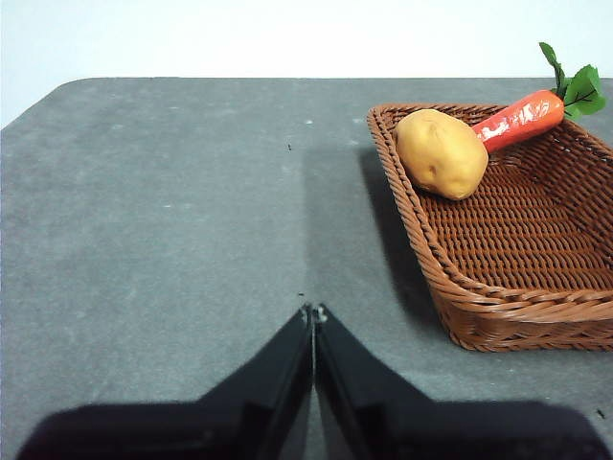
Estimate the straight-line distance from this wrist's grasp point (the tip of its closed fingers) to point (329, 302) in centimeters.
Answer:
15.9

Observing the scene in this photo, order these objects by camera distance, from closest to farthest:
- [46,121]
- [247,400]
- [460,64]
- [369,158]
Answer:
[247,400] < [369,158] < [46,121] < [460,64]

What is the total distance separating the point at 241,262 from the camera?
1.055ft

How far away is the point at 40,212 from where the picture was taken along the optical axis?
14.41 inches

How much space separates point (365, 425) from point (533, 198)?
0.383m

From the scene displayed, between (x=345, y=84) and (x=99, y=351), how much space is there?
0.559 meters

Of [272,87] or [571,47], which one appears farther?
[571,47]

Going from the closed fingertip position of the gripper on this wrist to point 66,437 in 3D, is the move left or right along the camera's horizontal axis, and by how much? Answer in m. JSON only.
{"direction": "left", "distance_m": 0.029}

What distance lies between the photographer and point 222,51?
67.9cm

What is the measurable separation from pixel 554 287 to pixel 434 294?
11.0 cm

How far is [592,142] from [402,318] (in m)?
0.244

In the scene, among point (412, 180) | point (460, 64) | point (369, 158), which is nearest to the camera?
point (412, 180)

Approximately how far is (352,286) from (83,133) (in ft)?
1.256

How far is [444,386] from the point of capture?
0.787 feet

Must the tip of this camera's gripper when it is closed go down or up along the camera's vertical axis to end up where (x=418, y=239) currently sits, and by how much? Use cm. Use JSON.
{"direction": "up", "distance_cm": 2.2}

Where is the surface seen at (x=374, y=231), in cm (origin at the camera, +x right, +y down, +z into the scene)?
(5.1, 0.1, 35.9)

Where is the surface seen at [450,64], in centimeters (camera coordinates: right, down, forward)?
(23.1, -28.0, 73.6)

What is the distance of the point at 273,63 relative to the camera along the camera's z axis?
27.47 inches

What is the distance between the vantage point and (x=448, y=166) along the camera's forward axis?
0.353 metres

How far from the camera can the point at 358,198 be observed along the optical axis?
401 millimetres

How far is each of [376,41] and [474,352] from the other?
0.577m

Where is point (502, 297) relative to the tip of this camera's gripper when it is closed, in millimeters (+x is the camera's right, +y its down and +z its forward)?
(89, 5, 73)

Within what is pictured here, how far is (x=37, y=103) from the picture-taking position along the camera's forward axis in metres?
0.588

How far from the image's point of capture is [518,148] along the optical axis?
0.438 metres

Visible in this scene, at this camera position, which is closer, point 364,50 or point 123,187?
point 123,187

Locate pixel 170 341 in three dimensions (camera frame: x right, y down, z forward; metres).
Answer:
(-0.085, 0.066, 0.259)

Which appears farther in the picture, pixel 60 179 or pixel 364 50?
pixel 364 50
